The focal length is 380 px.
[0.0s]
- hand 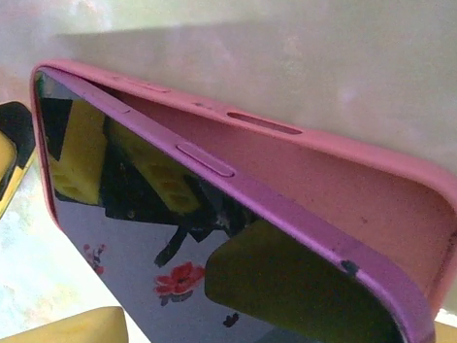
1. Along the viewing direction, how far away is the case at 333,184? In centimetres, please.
9.5 centimeters
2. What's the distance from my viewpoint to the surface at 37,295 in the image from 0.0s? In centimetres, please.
22.4 centimeters
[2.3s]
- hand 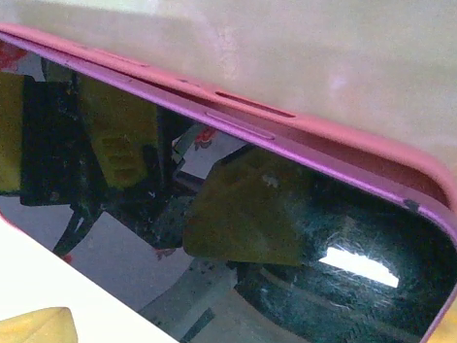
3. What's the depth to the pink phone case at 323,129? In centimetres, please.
9.1 centimeters
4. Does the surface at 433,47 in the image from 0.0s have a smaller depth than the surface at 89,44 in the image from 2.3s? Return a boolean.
True
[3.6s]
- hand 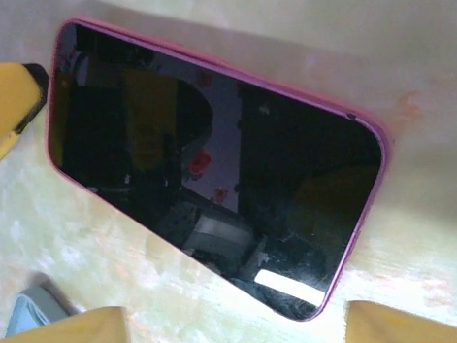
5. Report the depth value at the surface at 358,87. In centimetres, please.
12.1 centimeters
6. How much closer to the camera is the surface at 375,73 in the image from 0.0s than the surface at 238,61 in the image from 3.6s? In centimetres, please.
5.3 centimeters
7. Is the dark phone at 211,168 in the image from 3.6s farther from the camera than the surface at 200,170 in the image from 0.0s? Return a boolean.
True
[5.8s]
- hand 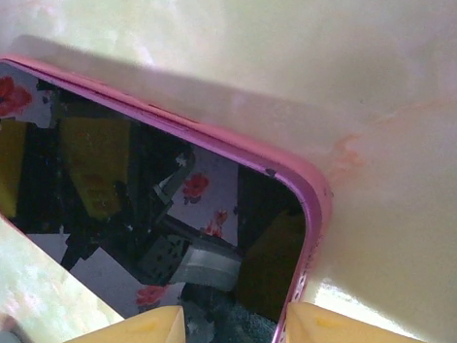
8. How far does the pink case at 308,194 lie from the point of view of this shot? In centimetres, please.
8.7 centimeters
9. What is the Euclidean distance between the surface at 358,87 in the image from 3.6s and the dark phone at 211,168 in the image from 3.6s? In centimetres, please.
5.8 centimeters
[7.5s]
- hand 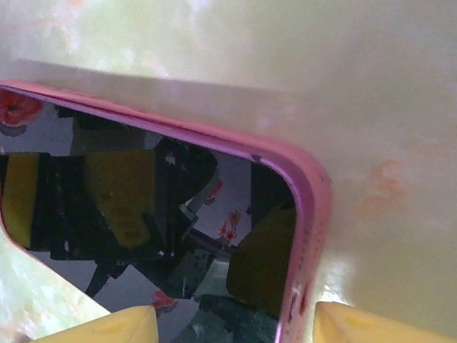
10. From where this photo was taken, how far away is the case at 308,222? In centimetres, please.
8.2 centimeters
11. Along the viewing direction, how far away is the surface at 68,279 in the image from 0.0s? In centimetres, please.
19.7 centimeters
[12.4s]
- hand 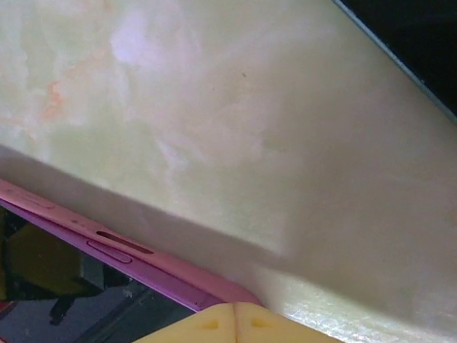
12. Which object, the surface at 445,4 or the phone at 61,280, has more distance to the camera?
The phone at 61,280
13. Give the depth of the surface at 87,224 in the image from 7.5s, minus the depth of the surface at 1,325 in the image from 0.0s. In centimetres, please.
-14.9 centimeters
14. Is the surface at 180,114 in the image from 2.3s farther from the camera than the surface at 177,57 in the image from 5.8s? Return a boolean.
False
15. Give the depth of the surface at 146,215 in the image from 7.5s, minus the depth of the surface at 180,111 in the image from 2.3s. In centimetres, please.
2.1 centimeters
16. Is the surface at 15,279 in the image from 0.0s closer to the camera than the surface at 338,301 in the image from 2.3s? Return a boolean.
False
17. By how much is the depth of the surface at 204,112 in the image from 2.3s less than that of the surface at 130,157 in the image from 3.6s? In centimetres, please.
7.3 centimeters
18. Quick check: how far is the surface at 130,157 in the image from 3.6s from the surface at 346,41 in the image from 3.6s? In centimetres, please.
9.6 centimeters
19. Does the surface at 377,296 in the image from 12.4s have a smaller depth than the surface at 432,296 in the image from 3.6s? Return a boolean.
True
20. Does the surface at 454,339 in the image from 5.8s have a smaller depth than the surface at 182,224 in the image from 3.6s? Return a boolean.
True
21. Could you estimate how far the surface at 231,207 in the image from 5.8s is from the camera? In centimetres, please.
9.7 centimeters
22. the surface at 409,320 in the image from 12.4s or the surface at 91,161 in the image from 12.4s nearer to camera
The surface at 409,320 in the image from 12.4s
